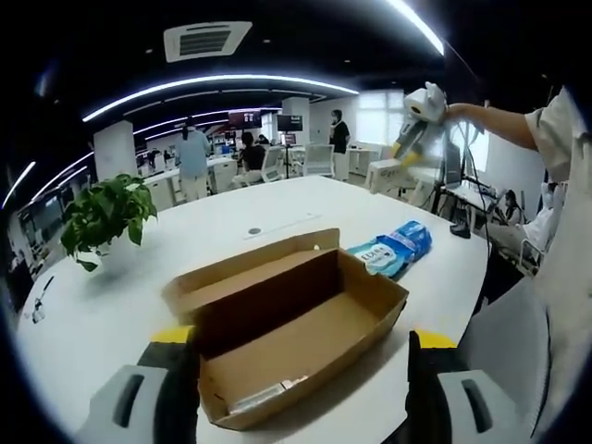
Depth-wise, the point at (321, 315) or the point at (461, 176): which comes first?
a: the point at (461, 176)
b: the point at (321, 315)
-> b
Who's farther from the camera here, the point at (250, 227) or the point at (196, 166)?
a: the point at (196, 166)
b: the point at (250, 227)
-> a
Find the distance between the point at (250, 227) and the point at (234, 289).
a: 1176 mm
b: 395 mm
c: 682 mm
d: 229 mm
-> b
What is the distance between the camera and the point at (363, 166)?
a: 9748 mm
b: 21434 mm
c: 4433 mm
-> c
